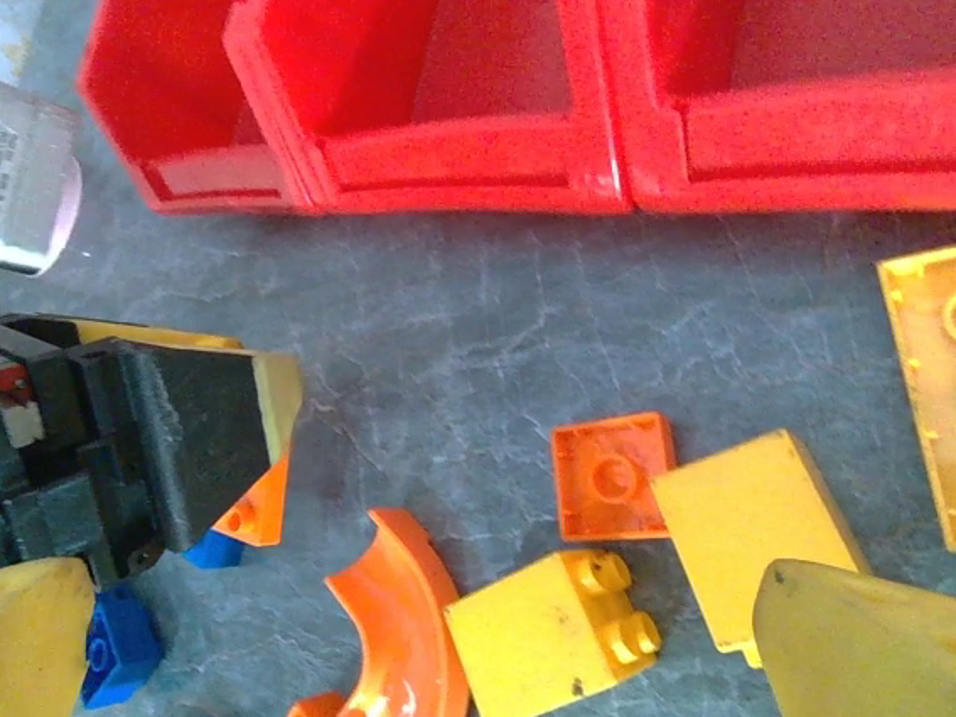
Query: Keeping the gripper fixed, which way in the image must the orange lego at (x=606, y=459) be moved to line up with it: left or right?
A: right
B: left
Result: B
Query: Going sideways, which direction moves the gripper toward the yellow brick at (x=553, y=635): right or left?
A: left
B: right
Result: B
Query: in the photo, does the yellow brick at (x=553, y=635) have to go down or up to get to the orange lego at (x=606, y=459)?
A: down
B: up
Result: B
